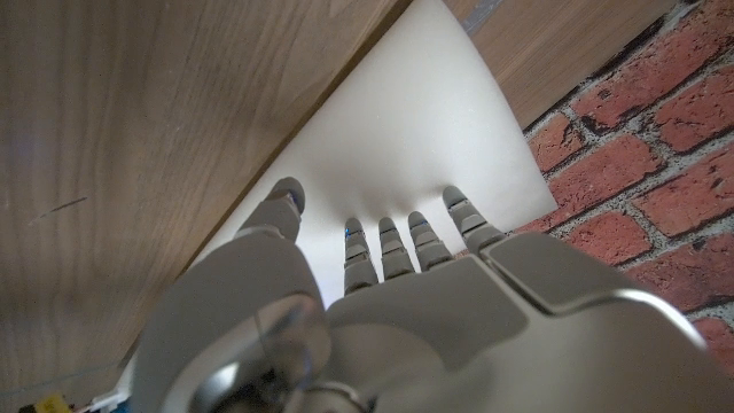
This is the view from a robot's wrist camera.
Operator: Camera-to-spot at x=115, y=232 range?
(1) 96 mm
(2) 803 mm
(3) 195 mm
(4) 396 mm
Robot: (3)
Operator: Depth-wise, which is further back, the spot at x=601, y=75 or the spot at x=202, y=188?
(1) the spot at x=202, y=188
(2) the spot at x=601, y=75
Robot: (2)
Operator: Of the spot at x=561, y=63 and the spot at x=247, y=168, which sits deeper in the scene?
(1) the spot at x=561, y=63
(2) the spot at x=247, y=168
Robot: (1)
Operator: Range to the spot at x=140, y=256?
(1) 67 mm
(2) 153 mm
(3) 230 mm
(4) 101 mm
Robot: (3)
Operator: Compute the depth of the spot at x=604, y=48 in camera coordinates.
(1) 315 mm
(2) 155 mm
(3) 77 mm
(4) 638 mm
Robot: (1)
